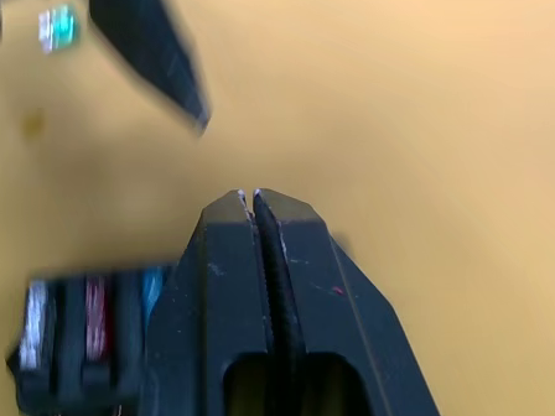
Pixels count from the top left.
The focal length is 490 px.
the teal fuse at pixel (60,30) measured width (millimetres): 17
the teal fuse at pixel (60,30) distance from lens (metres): 0.215
